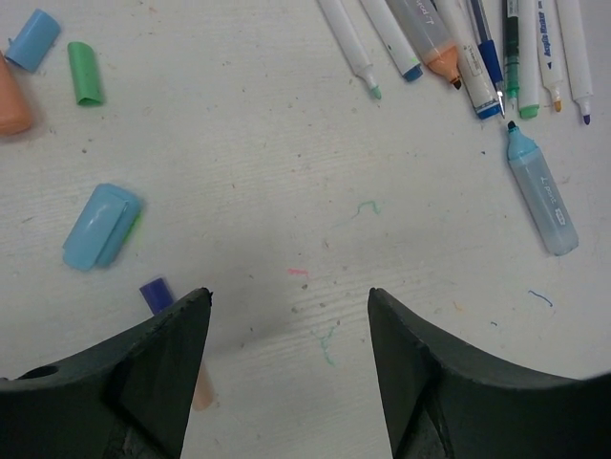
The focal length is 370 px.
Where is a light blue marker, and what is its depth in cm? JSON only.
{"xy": [527, 162], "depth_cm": 25.7}
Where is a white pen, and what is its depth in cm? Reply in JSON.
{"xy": [345, 26], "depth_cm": 22.9}
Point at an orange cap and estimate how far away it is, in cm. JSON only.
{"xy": [15, 115], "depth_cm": 17.8}
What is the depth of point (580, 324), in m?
0.281
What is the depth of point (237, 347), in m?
0.217
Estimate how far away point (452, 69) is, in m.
0.245
